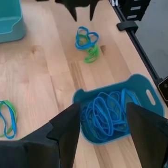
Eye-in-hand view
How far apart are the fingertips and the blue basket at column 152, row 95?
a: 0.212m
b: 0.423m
a
